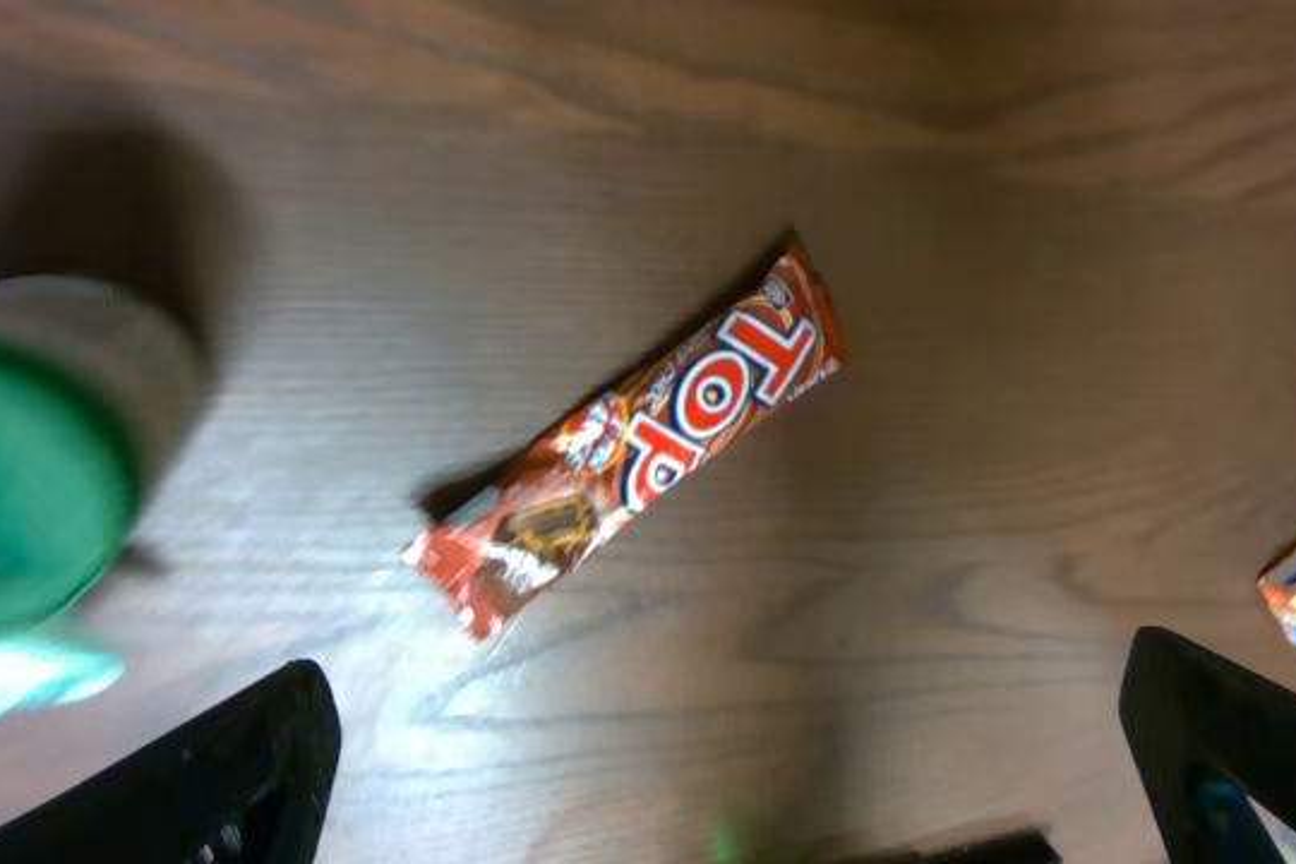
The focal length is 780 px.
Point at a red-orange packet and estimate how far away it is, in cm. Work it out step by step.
Position in the image: (608, 459)
Edge pixels: (445, 591), (826, 296)
Apparent size = √((826 - 445)² + (591 - 296)²) = 482 px
Actual size ≈ 17.2 cm
Distance from the camera = focal length × actual size / apparent size = 780 × 17.2 / 482 = 27.8 cm
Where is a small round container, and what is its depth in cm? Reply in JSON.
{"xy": [75, 368], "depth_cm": 16.8}
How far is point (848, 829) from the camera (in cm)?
42.0
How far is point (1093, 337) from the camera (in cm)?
35.2
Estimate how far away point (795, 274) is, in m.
0.273
